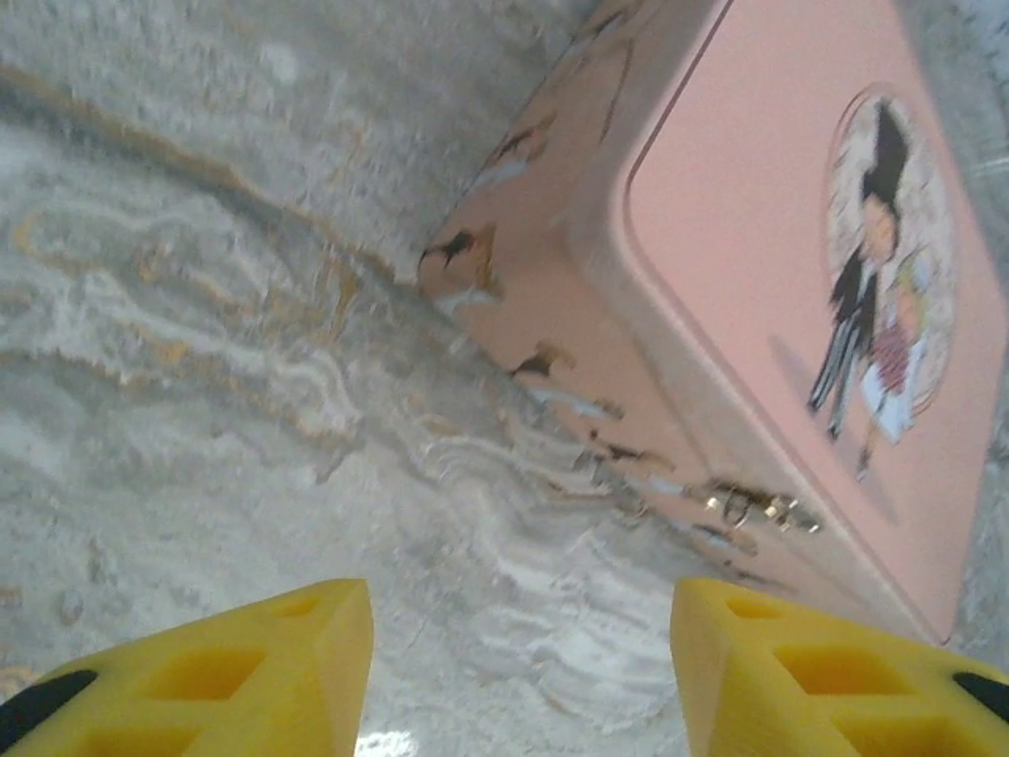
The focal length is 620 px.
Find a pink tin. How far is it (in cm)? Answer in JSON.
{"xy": [716, 248], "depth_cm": 14.9}
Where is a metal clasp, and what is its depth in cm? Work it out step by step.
Pixel: (737, 500)
Edge pixels: (689, 495), (821, 525)
Size in pixels = √((821 - 689)² + (525 - 495)²) = 135 px
Physical size ≈ 4.6 cm
Distance = focal length · physical size / size in pixels = 620 · 4.6 / 135 = 21.1 cm
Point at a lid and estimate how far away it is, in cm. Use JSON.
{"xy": [800, 220], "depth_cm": 17.5}
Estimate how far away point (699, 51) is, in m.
0.15
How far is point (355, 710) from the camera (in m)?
0.09
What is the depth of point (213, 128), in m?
0.16
